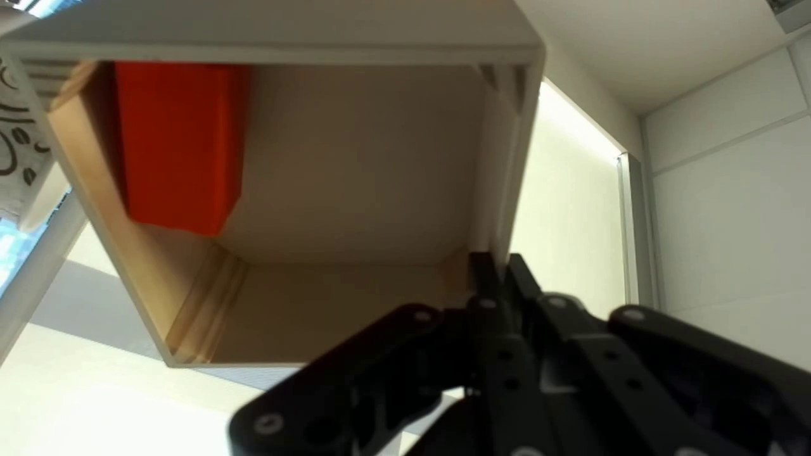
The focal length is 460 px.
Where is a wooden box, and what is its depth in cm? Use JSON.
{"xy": [395, 83], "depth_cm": 18.5}
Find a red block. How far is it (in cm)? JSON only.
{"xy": [181, 99], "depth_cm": 14.5}
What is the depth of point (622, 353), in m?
0.098
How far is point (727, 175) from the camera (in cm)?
152.7
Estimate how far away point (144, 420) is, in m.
0.690
